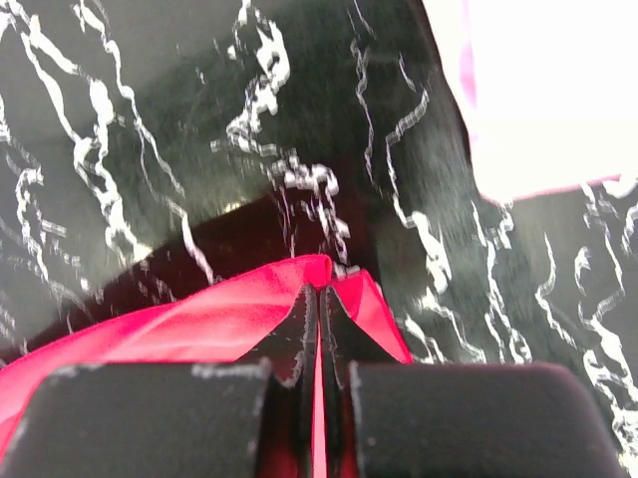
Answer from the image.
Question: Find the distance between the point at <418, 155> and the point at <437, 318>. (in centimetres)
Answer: 10.8 centimetres.

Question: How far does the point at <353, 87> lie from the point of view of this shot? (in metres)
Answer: 0.210 metres.

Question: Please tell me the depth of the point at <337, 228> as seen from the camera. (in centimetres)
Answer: 24.1 centimetres.

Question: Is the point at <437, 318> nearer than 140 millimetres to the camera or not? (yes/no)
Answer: No.

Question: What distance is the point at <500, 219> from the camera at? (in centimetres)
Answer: 22.9 centimetres.

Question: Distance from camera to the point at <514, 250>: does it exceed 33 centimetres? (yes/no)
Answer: No.

